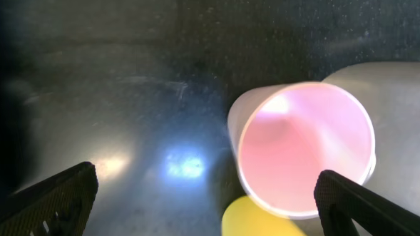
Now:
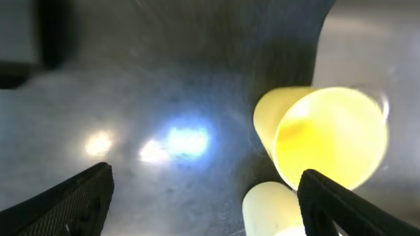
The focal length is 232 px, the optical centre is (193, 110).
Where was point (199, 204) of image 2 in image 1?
out of view
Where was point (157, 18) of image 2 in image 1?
[104, 123]
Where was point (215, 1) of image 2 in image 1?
[169, 98]
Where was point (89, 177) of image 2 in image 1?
on the gripper
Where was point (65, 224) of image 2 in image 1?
on the gripper
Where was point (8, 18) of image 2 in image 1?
out of view
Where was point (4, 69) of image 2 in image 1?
out of view
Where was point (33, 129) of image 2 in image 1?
out of view
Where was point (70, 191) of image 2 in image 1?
on the gripper
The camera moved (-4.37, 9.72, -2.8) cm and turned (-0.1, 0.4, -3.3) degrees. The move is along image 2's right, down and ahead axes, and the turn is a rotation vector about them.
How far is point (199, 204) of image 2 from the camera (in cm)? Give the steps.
In image 1: out of view, so can't triangulate
Depth: about 25.8 cm
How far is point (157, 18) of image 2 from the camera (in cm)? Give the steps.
In image 1: (104, 123)
Lens distortion: small
With the camera's turn undone = (104, 123) rotated by (0.1, -0.4, 3.3) degrees = (102, 117)
Shift in y = 117 - 18 = 99 px
Pixels from centre = 117 - 110 = 7 px
Depth = (focal length * move down - pixels from centre * move ahead) / shift = (232 * 9.72 - 7 * (-2.8)) / 99 = (2255.04 - (-19.6)) / 99 = 2274.64 / 99 = 23.0 cm
